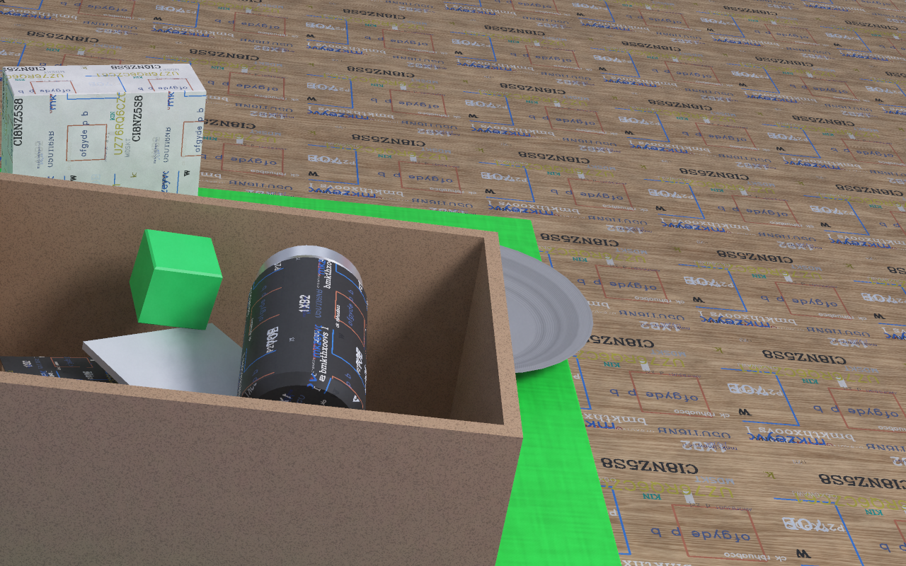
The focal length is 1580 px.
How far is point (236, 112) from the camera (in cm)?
336.6
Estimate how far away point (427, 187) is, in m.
3.207
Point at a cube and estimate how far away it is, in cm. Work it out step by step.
Location: (175, 279)
Edges: (169, 325), (182, 234)
Size in pixels = √((182 - 169)² + (325 - 234)²) = 92 px
Real size ≈ 6.6 cm
Distance = focal length · real size / size in pixels = 1580 · 6.6 / 92 = 113.3 cm
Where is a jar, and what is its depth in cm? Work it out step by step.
Location: (306, 331)
Edges: (245, 317), (367, 330)
Size in pixels = √((367 - 245)² + (330 - 317)²) = 123 px
Real size ≈ 8.0 cm
Distance = focal length · real size / size in pixels = 1580 · 8.0 / 123 = 102.8 cm
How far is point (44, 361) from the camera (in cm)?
111.4
